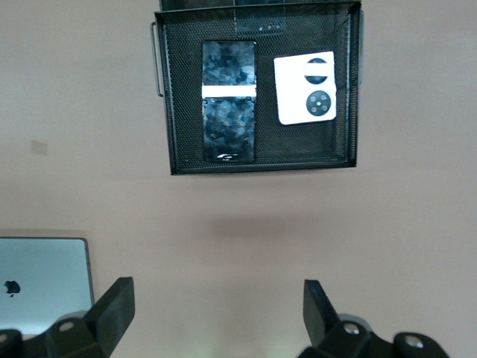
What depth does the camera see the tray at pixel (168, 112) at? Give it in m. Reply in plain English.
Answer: Relative to the camera, the tray at pixel (168, 112) sits at a depth of 0.385 m.
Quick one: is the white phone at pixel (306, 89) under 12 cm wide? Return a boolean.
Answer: true
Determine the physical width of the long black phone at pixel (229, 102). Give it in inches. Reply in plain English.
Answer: The long black phone at pixel (229, 102) is roughly 2.8 in across.
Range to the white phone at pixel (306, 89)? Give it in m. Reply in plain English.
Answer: Measured from the camera, the white phone at pixel (306, 89) is 0.369 m away.
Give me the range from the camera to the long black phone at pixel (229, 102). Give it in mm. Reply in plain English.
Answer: Measured from the camera, the long black phone at pixel (229, 102) is 389 mm away.
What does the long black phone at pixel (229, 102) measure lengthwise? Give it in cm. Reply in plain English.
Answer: End to end, the long black phone at pixel (229, 102) spans about 15.5 cm.
